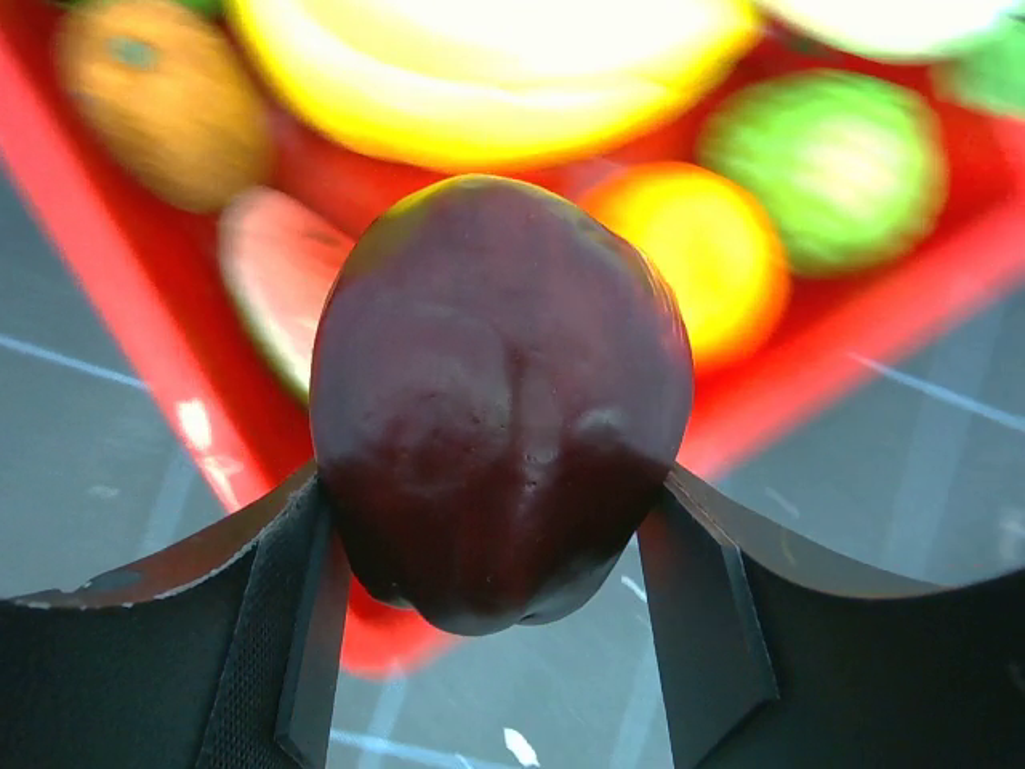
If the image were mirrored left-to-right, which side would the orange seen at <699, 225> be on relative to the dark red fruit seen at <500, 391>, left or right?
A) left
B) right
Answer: A)
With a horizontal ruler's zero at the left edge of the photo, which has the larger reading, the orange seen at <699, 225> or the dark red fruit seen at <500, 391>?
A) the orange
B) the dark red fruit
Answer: A)
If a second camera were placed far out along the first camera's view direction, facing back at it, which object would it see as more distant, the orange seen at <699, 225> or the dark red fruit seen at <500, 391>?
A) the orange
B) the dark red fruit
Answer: B)
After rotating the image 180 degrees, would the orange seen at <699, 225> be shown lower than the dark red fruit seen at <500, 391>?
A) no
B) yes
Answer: B)
